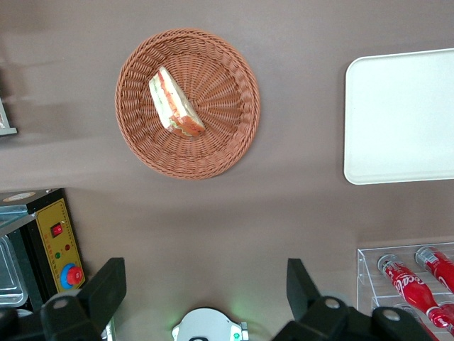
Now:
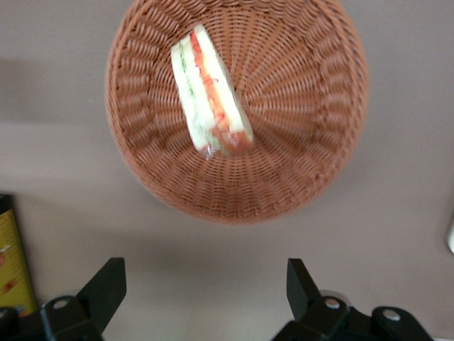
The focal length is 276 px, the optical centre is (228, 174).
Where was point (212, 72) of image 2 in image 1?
[169, 90]
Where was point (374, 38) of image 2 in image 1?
[262, 57]
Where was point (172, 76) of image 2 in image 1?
[150, 96]
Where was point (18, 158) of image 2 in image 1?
[66, 163]
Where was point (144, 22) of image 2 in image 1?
[132, 70]
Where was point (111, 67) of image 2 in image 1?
[117, 96]
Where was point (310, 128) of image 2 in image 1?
[237, 114]
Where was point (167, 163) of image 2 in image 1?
[157, 148]
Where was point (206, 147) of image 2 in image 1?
[170, 127]
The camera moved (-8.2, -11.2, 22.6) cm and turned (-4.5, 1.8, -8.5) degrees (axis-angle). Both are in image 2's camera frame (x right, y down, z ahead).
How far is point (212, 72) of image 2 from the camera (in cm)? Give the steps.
In image 1: (169, 90)
Lens distortion: small
Without the rotation = (169, 90) rotated by (4.5, -1.8, 8.5) degrees = (173, 56)
Parallax in x = 173 − 212 = -39 px
Pixels from centre = 173 − 228 = -55 px
Depth = (focal length × move right − pixels from centre × move ahead) ÷ parallax = (276 × (-8.2) − (-55) × 22.6) ÷ (-39) = (-2263.2 − (-1243)) ÷ (-39) = -1020.2 ÷ (-39) = 26.2 cm
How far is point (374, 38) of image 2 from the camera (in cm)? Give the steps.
In image 1: (262, 57)
Lens distortion: small
Without the rotation = (262, 57) rotated by (4.5, -1.8, 8.5) degrees = (273, 37)
Parallax in x = 273 − 374 = -101 px
Pixels from centre = 273 − 228 = 45 px
Depth = (focal length × move right − pixels from centre × move ahead) ÷ parallax = (276 × (-8.2) − 45 × 22.6) ÷ (-101) = (-2263.2 − 1017) ÷ (-101) = -3280.2 ÷ (-101) = 32.5 cm
